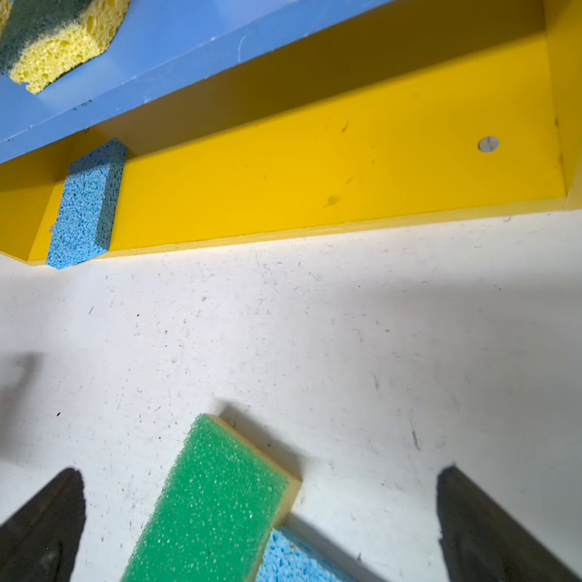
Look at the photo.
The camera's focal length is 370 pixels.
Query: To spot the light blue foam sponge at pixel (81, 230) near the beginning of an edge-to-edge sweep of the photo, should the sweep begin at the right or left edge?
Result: Left
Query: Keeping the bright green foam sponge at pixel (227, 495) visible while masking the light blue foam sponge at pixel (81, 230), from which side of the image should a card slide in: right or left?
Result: Left
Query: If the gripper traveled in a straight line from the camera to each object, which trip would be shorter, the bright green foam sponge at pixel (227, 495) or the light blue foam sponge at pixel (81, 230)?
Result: The bright green foam sponge
